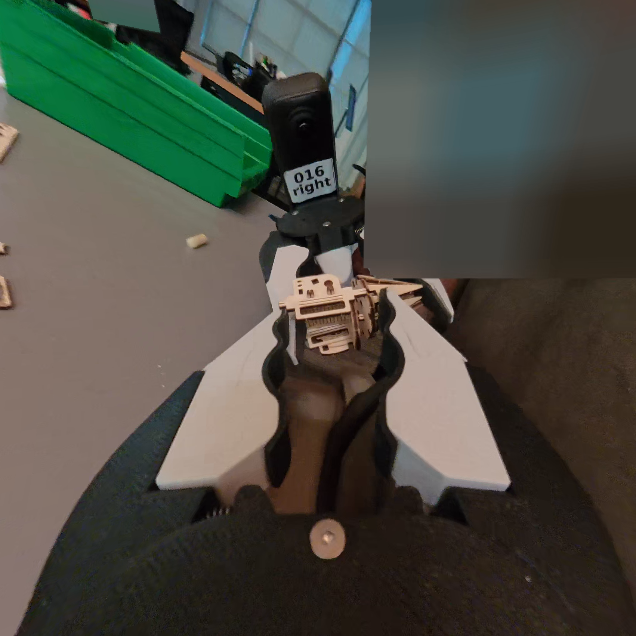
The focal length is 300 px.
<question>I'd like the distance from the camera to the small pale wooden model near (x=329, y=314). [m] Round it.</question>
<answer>0.15 m.</answer>
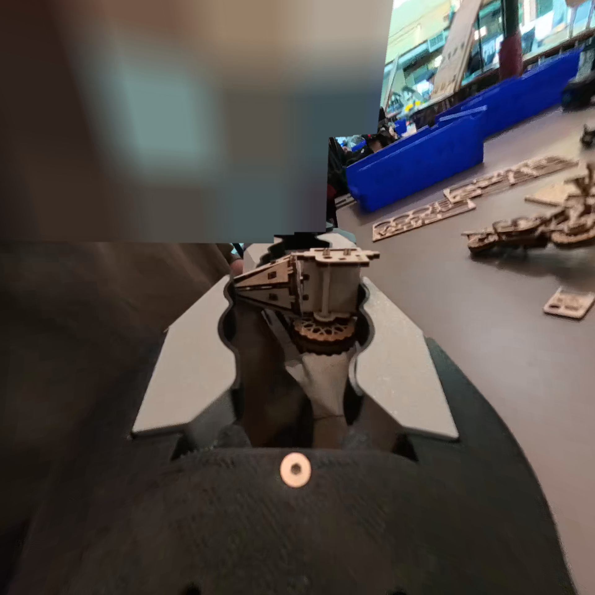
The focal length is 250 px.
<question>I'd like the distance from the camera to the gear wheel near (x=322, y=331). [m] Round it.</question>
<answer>0.12 m.</answer>
